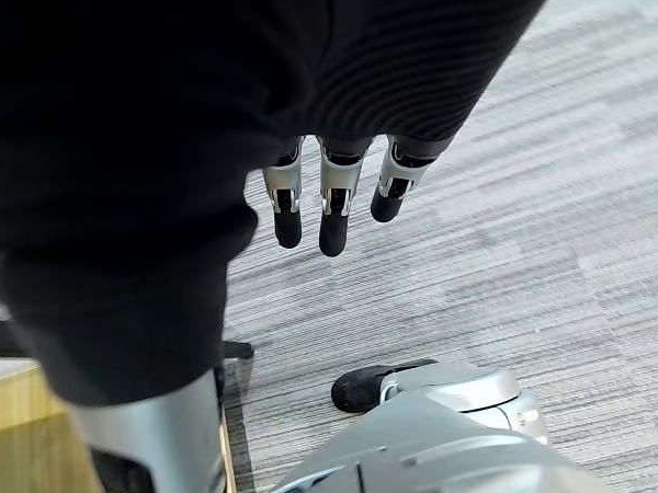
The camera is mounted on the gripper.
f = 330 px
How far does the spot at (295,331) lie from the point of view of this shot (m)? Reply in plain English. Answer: From where the picture was taken, the spot at (295,331) is about 0.565 m away.
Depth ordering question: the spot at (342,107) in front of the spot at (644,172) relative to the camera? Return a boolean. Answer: True
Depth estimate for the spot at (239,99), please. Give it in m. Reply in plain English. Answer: The camera is separated from the spot at (239,99) by 0.047 m.
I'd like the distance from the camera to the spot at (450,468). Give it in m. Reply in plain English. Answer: The z-distance from the camera to the spot at (450,468) is 0.102 m.
